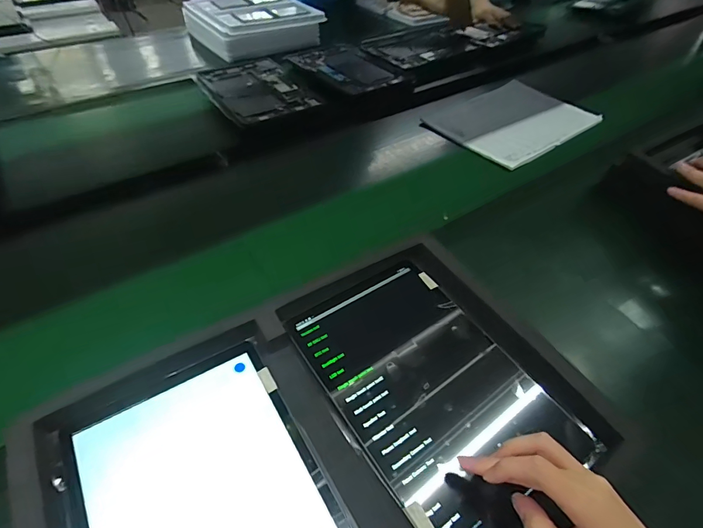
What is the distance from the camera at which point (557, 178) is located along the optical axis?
0.573 metres

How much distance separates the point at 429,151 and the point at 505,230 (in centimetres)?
18.1

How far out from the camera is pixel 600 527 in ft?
0.812

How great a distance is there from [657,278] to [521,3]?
95.1 cm

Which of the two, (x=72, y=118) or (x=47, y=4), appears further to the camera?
(x=47, y=4)

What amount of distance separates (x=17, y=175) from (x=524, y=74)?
1121 millimetres

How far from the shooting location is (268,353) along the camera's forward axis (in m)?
0.388

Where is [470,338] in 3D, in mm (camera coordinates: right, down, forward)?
(122, 76, 417)

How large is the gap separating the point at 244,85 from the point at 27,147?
0.383 m

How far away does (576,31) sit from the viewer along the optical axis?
1.066 m

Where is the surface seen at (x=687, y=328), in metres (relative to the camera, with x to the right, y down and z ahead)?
(0.441, 0.084, 0.533)

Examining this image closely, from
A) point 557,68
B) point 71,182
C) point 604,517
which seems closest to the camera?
point 604,517

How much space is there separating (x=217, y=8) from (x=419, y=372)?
1.018m

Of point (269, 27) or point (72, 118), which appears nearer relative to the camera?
point (72, 118)

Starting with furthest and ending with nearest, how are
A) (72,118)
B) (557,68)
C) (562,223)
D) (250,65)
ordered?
(557,68) → (250,65) → (72,118) → (562,223)

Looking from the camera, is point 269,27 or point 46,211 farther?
point 269,27

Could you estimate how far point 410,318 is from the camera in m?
0.762

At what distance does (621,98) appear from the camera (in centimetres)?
73.8

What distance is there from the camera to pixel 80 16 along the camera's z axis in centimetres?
121.8

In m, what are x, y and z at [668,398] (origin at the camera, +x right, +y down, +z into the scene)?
(0.452, 0.192, 0.580)

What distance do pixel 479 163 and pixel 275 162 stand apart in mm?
600

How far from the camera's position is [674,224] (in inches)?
20.86

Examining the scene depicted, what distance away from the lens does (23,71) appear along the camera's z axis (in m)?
1.167
